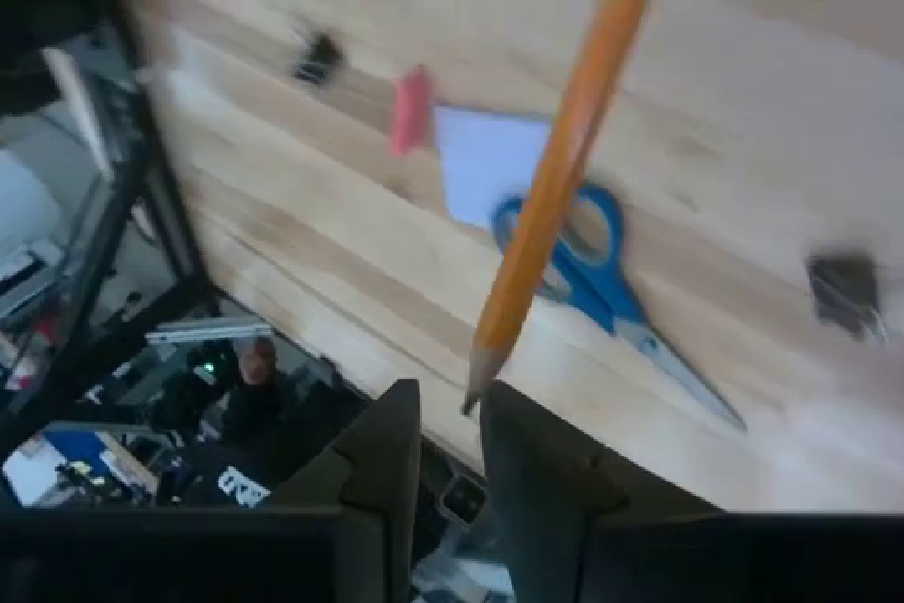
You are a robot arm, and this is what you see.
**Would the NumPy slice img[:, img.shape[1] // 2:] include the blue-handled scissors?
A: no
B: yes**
B: yes

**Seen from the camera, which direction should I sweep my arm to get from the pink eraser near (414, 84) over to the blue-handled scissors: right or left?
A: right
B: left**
A: right

